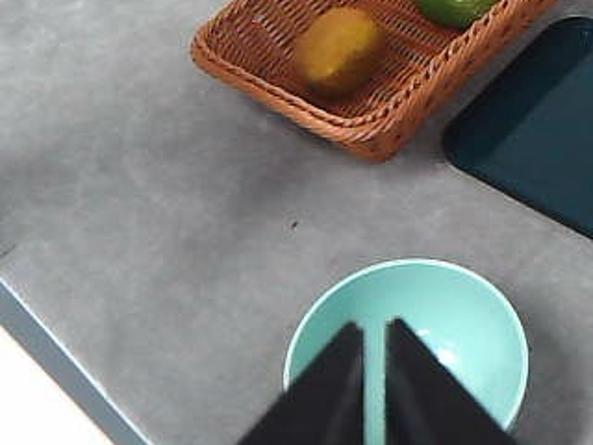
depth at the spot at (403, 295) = 0.45 metres
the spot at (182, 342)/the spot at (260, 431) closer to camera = the spot at (260, 431)
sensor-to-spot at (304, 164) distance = 0.59 metres
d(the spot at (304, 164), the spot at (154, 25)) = 0.24 metres
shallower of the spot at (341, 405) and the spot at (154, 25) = the spot at (341, 405)
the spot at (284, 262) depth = 0.54 metres
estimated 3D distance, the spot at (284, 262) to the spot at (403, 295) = 0.11 metres
